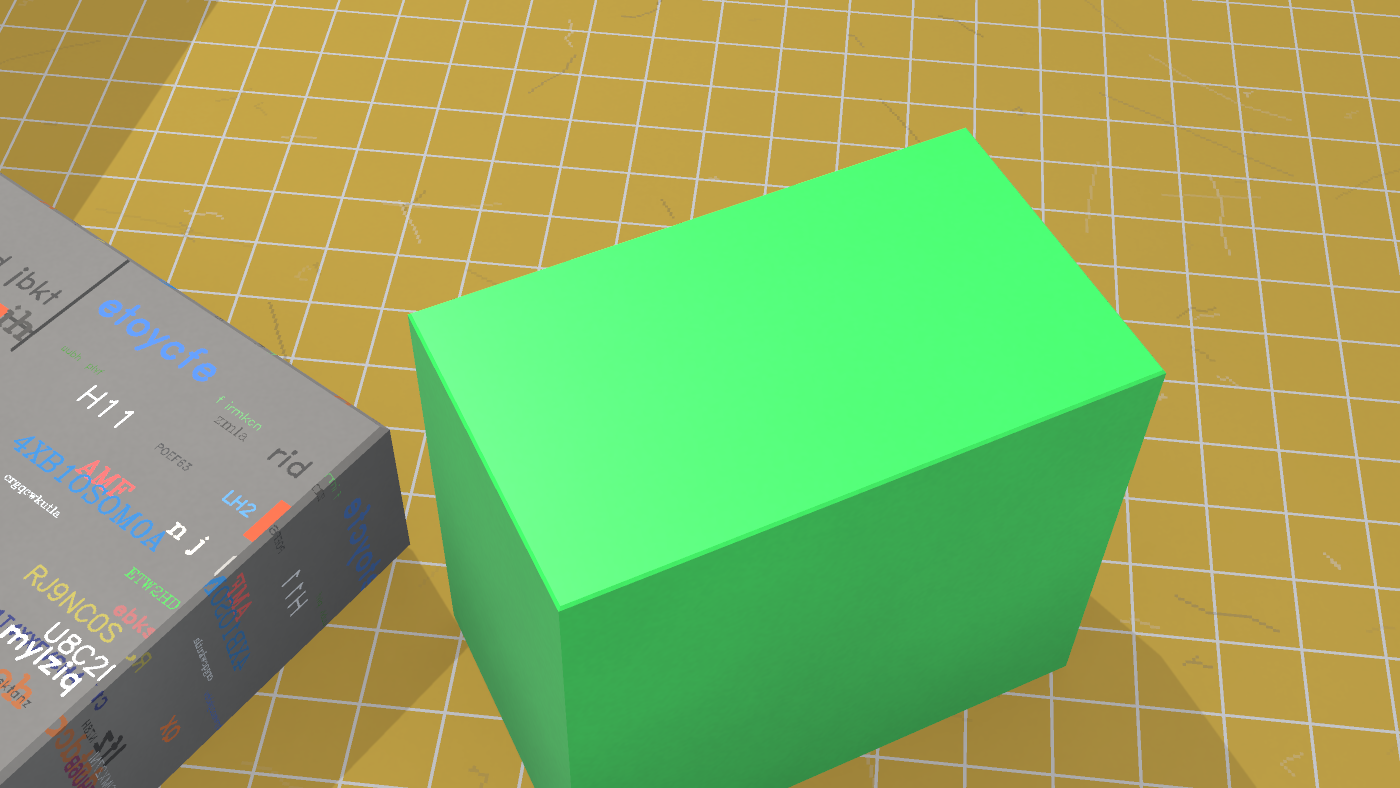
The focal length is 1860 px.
**Question:** I want the one farther from the camera, the spot at x=1141, y=161 or the block seen at x=780, y=474.
**Answer:** the spot at x=1141, y=161

**Question:** Which has more distance from the camera: the spot at x=1045, y=257 or the spot at x=967, y=15?
**Answer:** the spot at x=967, y=15

**Question:** quick q: the spot at x=478, y=134 farther from cam than the spot at x=1148, y=777? True or false?
**Answer:** true

